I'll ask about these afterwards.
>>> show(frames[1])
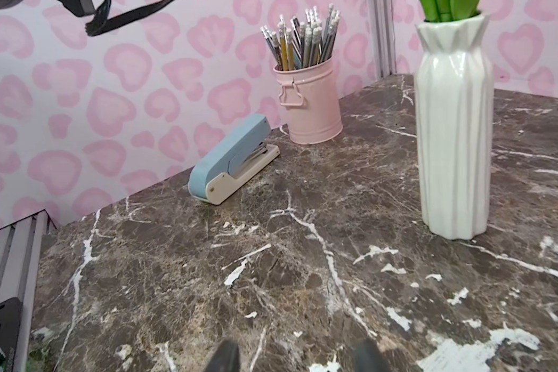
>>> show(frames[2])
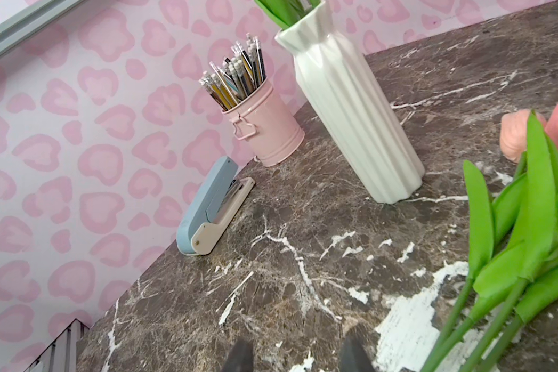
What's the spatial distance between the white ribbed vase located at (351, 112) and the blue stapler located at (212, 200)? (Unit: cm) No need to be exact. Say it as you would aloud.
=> thirty centimetres
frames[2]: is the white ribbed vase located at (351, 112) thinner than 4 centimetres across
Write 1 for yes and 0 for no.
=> 0
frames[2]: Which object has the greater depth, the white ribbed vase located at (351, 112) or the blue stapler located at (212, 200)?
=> the blue stapler
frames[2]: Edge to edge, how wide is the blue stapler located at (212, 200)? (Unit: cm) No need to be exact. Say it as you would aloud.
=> six centimetres
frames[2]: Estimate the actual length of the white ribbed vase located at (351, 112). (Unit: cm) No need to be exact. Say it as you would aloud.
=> eighteen centimetres
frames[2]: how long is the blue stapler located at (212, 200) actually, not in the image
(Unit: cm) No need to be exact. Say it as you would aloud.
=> fifteen centimetres
